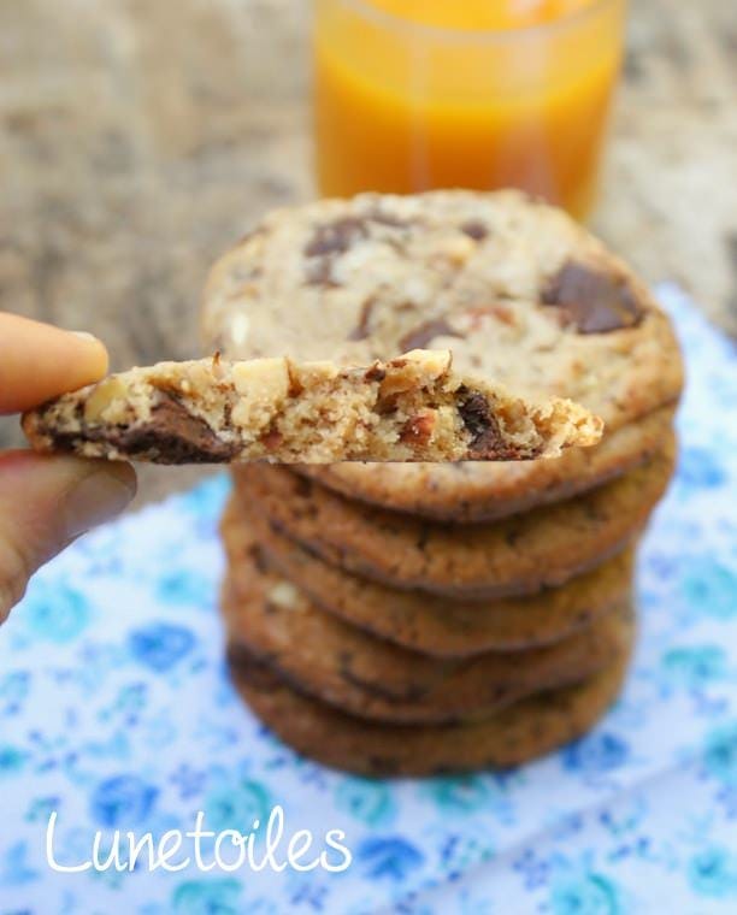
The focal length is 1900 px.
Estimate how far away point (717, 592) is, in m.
0.42
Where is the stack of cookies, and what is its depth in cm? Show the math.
Position in the image: (444, 543)
Edges: (420, 769), (464, 192)
Size in the image = √((464 − 420)² + (769 − 192)²) = 579 px
True size ≈ 10.8 cm
Distance from the camera = focal length × true size / size in the image = 1900 × 10.8 / 579 = 35.4 cm
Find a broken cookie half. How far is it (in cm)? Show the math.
Position in the image: (307, 417)
Edges: (23, 417), (601, 421)
Size in the image = √((601 − 23)² + (421 − 417)²) = 578 px
True size ≈ 8.3 cm
Distance from the camera = focal length × true size / size in the image = 1900 × 8.3 / 578 = 27.3 cm
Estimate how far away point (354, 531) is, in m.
0.34
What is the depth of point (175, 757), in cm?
38.2
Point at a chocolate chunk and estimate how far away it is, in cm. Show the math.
Position in the image: (167, 437)
Edges: (54, 437), (235, 449)
Size in the image = √((235 − 54)² + (449 − 437)²) = 181 px
True size ≈ 2.6 cm
Distance from the camera = focal length × true size / size in the image = 1900 × 2.6 / 181 = 27.3 cm
